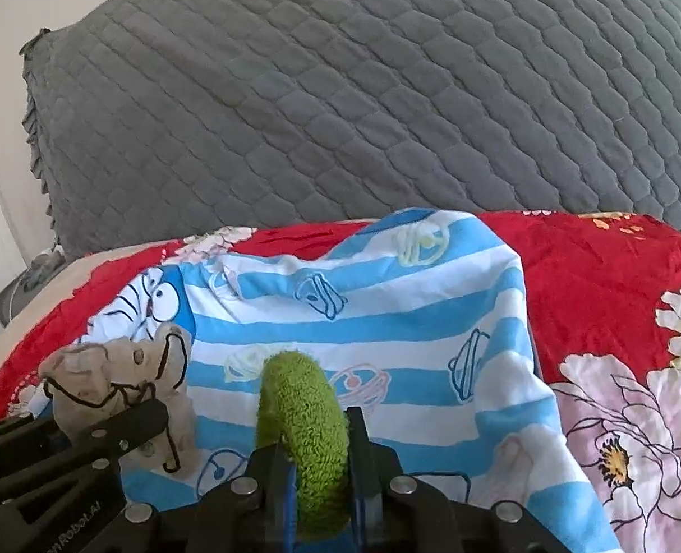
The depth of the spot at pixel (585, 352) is 6 inches.
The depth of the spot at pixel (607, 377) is 6 inches.
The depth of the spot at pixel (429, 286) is 8 inches.
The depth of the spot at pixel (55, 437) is 4 inches.
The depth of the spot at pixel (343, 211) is 18 inches.
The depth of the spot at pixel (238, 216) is 20 inches.
